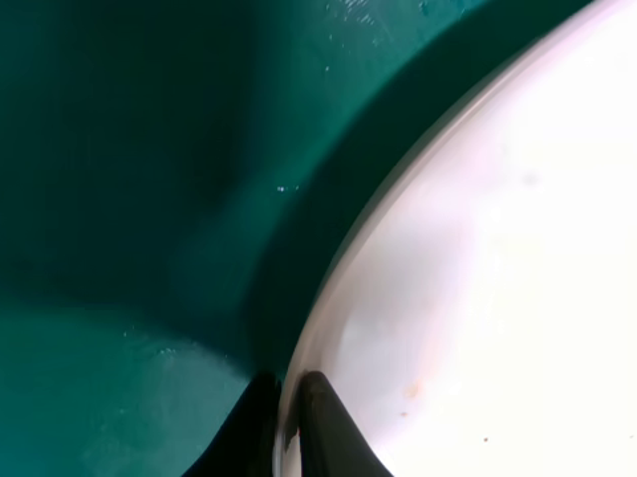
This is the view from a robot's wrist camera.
Q: How much further along its pointing direction must the tool tip go to reach the level of the plate @ (527, 266)? Roughly is fine.
A: 14 mm
